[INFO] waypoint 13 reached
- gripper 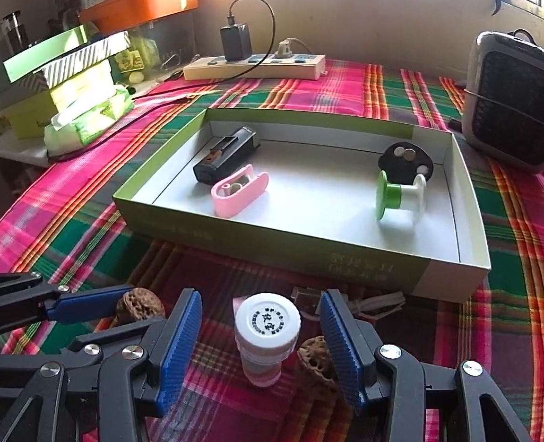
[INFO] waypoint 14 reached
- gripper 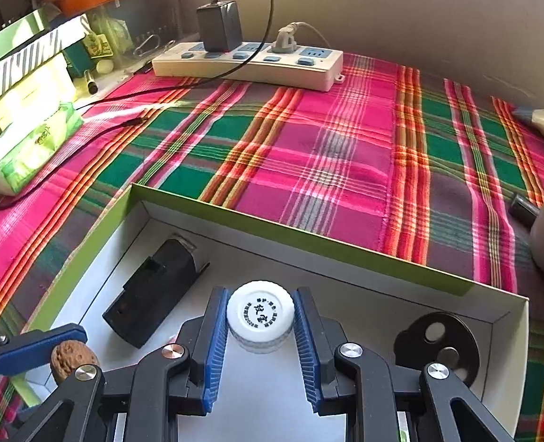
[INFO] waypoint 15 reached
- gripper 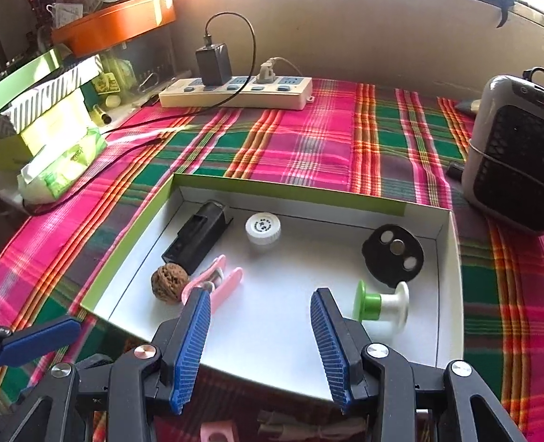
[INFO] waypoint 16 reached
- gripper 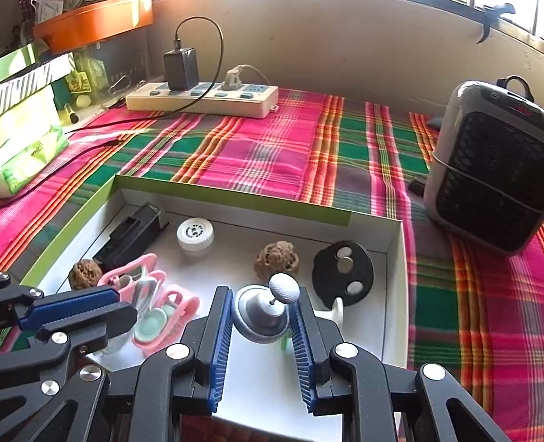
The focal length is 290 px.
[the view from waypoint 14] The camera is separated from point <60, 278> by 12.6 centimeters.
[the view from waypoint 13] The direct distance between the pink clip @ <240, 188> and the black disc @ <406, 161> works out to 13.1 centimeters.
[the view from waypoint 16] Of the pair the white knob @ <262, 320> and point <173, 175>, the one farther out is point <173, 175>.
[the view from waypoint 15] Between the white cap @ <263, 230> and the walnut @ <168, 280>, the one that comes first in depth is the walnut.
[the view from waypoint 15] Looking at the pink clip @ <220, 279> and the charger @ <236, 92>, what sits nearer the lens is the pink clip.
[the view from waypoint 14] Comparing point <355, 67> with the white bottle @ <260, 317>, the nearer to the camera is the white bottle @ <260, 317>.
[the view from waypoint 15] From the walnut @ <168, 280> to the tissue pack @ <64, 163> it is 26.2 centimeters.
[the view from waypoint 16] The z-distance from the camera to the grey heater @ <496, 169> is 16.7 centimeters.
